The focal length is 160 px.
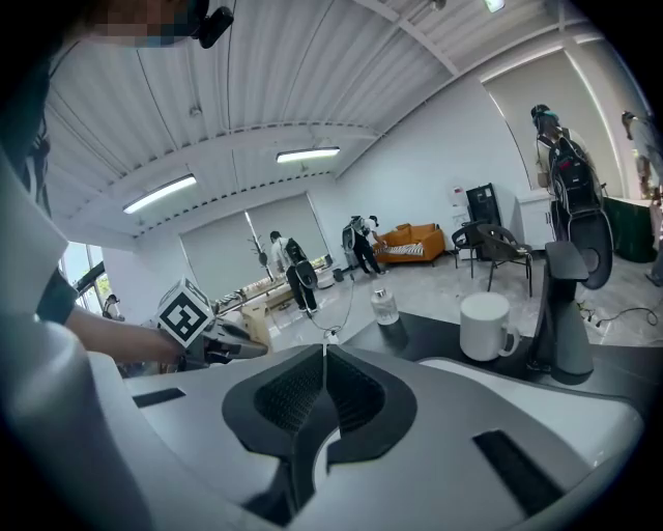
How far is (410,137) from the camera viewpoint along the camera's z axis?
214.6 centimetres

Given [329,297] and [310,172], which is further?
[310,172]

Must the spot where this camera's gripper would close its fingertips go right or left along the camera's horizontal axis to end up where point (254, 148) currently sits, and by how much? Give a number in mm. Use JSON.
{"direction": "left", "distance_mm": 1195}

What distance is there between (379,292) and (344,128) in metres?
3.06

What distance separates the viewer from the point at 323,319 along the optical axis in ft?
7.06

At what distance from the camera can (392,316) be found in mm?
392

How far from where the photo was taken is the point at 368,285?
8.877ft

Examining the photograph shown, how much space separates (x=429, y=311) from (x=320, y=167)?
3.94m

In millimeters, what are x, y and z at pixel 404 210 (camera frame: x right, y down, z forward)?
(1543, -1152, 2936)

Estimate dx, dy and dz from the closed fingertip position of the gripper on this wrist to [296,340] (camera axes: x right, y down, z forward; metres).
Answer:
(-0.412, 0.904, 1.764)

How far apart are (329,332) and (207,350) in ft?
5.73

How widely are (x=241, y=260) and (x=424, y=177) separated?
4.20 m

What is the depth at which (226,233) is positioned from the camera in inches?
128.85

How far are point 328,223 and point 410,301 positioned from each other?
3099 mm

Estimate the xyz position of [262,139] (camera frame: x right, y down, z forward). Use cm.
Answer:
(-92.1, -174.4, 171.1)

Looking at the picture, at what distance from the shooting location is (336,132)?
214.9 cm

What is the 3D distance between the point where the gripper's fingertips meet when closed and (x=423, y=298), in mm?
1949

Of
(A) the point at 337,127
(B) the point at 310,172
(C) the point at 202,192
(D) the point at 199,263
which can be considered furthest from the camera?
(B) the point at 310,172

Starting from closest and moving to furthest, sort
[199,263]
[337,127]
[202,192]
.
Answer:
1. [337,127]
2. [202,192]
3. [199,263]

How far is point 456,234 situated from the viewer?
1630 mm

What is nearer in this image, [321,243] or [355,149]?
[355,149]

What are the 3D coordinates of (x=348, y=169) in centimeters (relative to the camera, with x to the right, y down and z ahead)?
(50.4, -254.4, 372.8)

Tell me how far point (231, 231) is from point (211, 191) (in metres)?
1.03

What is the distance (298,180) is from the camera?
3799mm

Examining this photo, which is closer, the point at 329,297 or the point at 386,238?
the point at 329,297

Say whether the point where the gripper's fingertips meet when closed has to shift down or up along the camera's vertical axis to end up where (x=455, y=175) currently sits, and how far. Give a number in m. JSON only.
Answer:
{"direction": "up", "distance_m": 1.482}

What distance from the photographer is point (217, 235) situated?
318.4 centimetres
